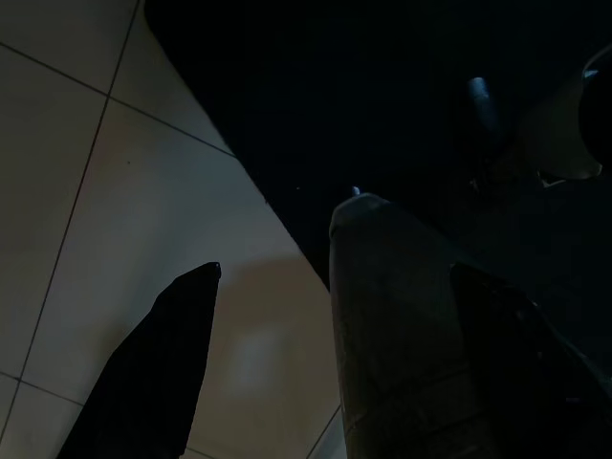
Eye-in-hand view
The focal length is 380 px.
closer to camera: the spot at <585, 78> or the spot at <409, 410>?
The spot at <409, 410>.

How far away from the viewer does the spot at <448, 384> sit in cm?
About 9.5 cm.

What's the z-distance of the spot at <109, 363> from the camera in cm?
About 7.2 cm.

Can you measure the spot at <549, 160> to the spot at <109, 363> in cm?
About 33.2 cm.

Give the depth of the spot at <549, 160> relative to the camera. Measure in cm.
About 29.9 cm.

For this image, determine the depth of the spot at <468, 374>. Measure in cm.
About 9.4 cm.

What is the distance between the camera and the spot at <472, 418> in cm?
About 8.8 cm.

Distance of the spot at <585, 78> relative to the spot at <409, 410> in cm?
About 26.8 cm.

